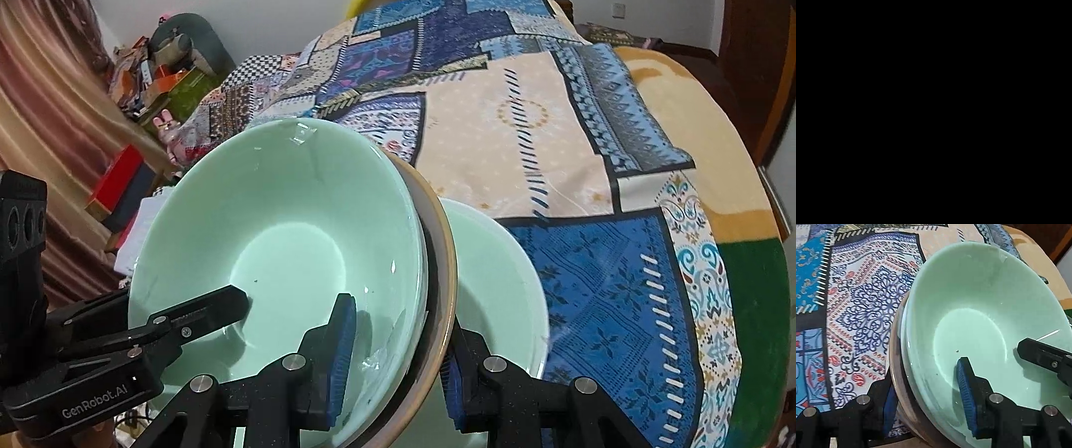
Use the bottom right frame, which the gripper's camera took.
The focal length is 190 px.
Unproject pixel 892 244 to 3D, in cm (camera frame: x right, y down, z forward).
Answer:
(-7.4, -16.2, 29.3)

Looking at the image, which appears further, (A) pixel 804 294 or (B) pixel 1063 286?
(B) pixel 1063 286

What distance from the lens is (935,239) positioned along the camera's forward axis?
33.3 centimetres

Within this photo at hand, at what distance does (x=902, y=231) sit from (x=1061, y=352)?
0.329 metres

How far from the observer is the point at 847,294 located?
0.239 meters

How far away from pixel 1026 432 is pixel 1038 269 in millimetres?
419

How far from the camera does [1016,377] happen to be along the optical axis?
0.149m

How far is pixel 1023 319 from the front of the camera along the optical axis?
15.6cm

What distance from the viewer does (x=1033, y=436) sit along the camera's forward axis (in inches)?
2.71

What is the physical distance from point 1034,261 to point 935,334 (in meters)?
0.392

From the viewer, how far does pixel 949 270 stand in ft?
0.393

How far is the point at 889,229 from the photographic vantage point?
30.8 centimetres

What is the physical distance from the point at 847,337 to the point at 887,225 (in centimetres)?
31.9

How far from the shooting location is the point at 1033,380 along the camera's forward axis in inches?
5.63

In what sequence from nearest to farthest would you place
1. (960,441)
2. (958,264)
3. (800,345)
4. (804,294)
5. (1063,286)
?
(960,441) → (958,264) → (800,345) → (804,294) → (1063,286)

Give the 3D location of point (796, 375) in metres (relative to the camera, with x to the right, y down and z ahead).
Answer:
(-0.162, 0.051, 0.172)

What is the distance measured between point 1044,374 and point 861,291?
0.803 feet

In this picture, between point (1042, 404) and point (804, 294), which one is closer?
point (1042, 404)

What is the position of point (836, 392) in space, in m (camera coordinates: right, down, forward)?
(-0.107, 0.065, 0.179)

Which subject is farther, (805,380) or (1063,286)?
(1063,286)

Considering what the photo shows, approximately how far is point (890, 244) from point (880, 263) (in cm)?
5.5

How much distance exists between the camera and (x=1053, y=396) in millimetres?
126

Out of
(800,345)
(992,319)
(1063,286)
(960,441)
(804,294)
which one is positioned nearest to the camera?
(960,441)
